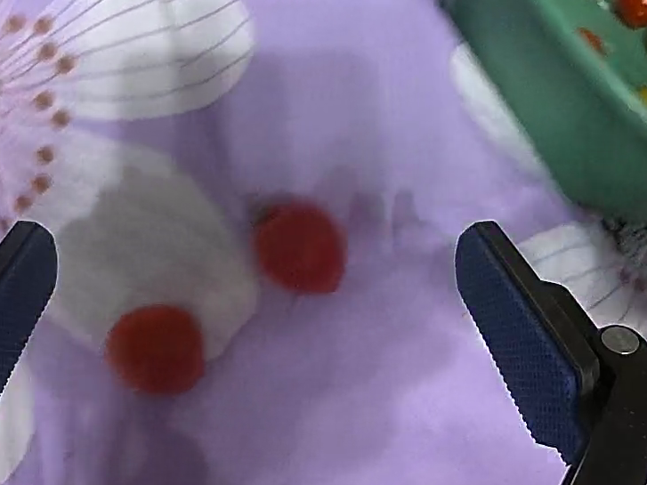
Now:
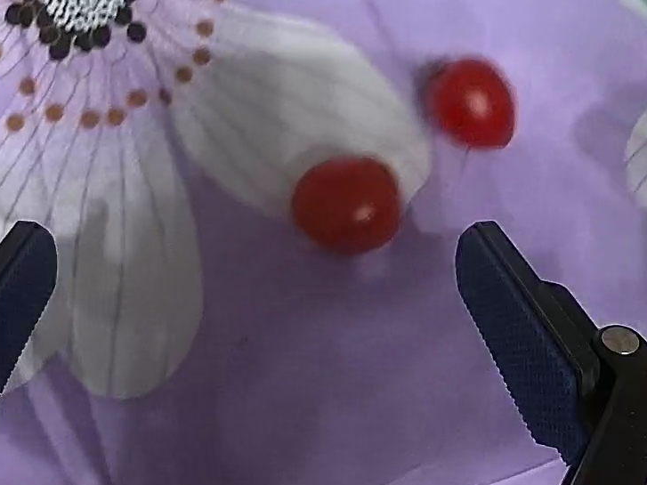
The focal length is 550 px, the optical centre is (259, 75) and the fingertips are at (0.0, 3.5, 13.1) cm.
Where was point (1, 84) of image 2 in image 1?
out of view
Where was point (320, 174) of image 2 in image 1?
[132, 320]
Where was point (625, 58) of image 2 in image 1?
[477, 197]
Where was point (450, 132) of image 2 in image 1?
[277, 275]
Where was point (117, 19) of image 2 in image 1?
out of view
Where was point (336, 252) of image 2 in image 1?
[147, 391]
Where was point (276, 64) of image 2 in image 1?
[110, 197]
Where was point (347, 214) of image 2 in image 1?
[155, 359]
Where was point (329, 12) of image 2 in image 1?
[168, 142]
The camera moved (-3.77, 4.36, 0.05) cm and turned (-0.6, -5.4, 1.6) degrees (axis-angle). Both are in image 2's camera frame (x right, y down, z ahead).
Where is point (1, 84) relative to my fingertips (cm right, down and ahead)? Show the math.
Same point in image 1: out of view, so can't triangulate
Estimated depth ≈ 16.2 cm
Right of the camera ≈ -8.3 cm
Down from the camera ≈ 0.3 cm
From the fingertips = (right, down, depth) - fingertips = (-8.3, 0.3, 16.2) - (0.0, 3.5, 13.1) = (-8.3, -3.2, 3.1) cm
Would closing now pinch that exact spot? no
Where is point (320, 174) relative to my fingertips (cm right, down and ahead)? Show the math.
Same point in image 1: (132, 320)
Lens distortion: too large to triangulate
Estimated depth ≈ 14.5 cm
Right of the camera = (x - centre x) · depth / focal length = (320 - 259) · 14.5 / 550 = 1.6 cm
Down from the camera = (y - centre y) · depth / focal length = (174 - 75) · 14.5 / 550 = 2.6 cm
From the fingertips = (right, down, depth) - fingertips = (1.6, 2.6, 14.5) - (0.0, 3.5, 13.1) = (1.6, -0.9, 1.4) cm
Would closing now pinch that exact spot? no
